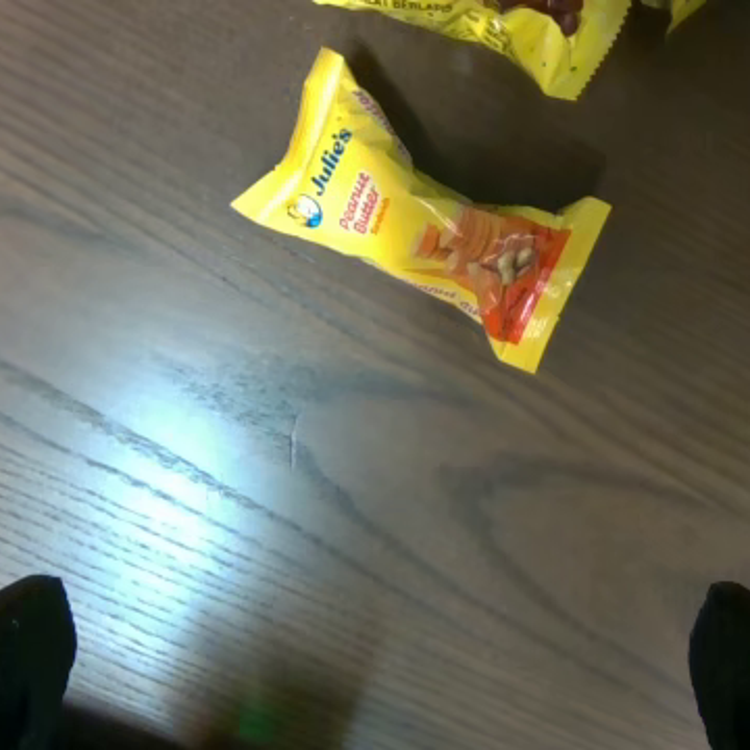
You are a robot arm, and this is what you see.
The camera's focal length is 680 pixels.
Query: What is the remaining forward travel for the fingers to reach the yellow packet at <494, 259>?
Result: 15 cm along the approach axis.
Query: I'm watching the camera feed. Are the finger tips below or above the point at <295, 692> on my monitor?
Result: In the camera image, the finger tips are above the point at <295, 692>.
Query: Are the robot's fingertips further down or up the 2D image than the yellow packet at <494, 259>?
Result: The robot's fingertips are further down in the 2D image.
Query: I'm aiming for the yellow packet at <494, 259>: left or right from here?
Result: Right, no doubt.
